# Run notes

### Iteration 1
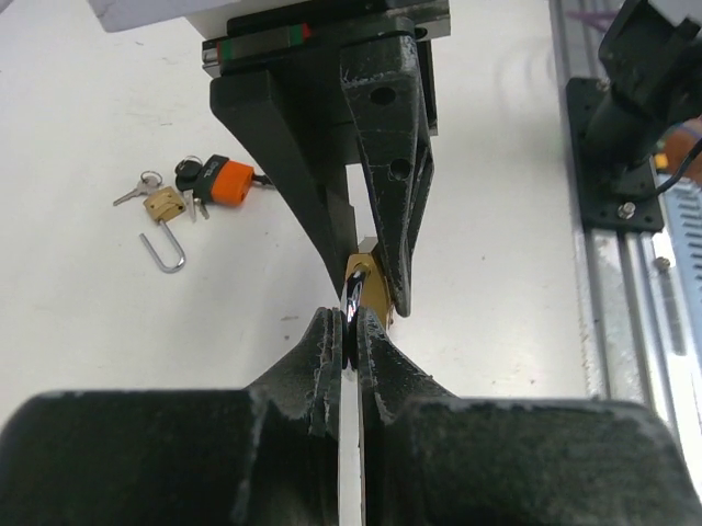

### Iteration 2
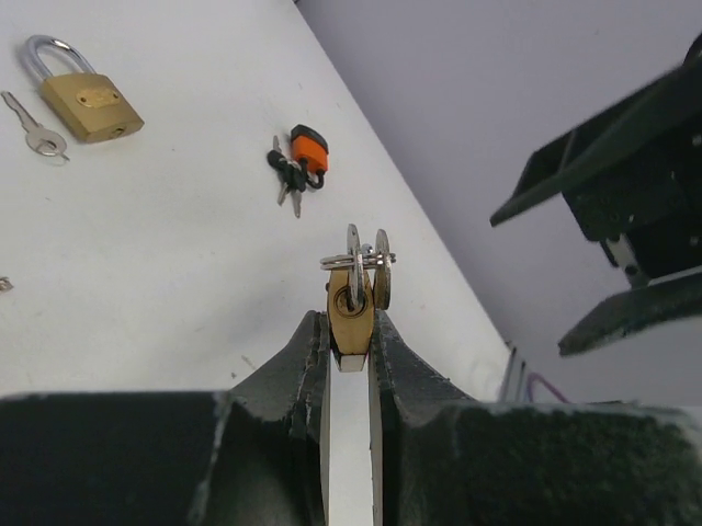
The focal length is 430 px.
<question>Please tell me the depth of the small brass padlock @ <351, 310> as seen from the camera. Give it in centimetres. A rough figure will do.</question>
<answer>12</answer>
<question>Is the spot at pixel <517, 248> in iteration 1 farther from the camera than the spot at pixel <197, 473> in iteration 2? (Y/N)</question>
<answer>Y</answer>
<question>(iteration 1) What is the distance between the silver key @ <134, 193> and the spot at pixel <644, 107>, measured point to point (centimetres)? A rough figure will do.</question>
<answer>45</answer>
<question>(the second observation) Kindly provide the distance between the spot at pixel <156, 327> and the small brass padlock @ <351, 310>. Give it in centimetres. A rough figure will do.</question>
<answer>17</answer>
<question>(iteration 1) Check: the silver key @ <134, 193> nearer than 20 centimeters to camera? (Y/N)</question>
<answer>N</answer>
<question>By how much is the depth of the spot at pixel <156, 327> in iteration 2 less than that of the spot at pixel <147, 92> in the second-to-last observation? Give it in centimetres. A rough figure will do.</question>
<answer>23</answer>
